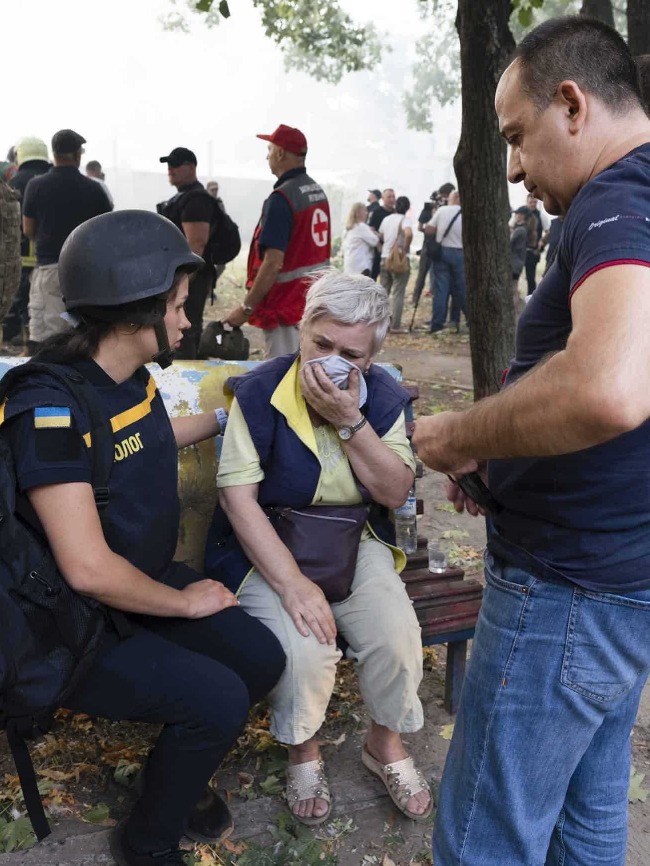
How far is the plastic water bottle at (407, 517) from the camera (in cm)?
310.9
